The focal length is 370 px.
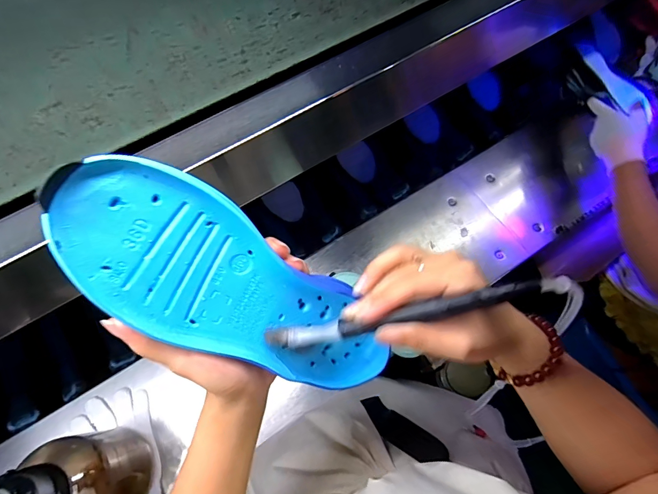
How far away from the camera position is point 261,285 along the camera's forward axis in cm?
25.7

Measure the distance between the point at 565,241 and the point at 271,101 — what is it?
2.301 feet

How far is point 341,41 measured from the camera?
1.182 feet

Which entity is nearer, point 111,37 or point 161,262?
point 161,262

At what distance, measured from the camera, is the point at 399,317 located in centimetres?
23.7

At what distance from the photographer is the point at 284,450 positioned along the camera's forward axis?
0.46 m

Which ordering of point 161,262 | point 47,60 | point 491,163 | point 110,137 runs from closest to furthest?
1. point 161,262
2. point 110,137
3. point 47,60
4. point 491,163

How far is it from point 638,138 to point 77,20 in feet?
2.79

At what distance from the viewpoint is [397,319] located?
237mm

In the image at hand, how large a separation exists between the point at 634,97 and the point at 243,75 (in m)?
0.72

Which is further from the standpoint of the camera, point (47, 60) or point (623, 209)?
point (623, 209)

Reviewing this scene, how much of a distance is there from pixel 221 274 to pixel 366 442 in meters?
0.29

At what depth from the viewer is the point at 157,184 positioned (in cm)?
20.9

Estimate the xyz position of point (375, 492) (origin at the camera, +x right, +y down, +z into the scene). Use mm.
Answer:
(34, 182, 278)

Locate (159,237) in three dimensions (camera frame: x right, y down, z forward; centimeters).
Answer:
(-10.3, -0.6, 22.0)

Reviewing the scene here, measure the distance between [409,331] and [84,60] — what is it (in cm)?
40.1

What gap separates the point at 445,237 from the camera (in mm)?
727

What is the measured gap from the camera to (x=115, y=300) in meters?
0.21

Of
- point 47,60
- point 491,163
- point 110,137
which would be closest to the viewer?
point 110,137

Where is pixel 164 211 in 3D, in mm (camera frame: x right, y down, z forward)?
(-99, -21, 217)

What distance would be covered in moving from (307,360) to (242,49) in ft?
1.00

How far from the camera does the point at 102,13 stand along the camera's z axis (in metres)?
0.38

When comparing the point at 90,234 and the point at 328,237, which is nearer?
the point at 90,234
